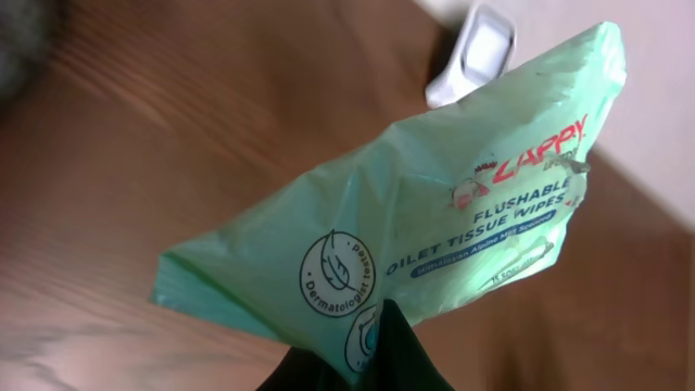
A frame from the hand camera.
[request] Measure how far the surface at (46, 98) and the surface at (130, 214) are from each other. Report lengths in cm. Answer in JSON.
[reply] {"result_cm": 12.2}
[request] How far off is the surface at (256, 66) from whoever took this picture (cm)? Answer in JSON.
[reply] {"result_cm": 39.3}
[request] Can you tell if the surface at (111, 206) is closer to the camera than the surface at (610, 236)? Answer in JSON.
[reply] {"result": true}
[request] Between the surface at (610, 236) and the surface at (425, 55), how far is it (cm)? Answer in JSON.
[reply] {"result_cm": 50.5}
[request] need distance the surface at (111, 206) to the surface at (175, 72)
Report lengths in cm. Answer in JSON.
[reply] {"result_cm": 14.6}
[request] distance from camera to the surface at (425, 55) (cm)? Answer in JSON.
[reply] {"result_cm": 50.6}
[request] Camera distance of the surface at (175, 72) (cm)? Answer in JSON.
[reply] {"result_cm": 35.5}
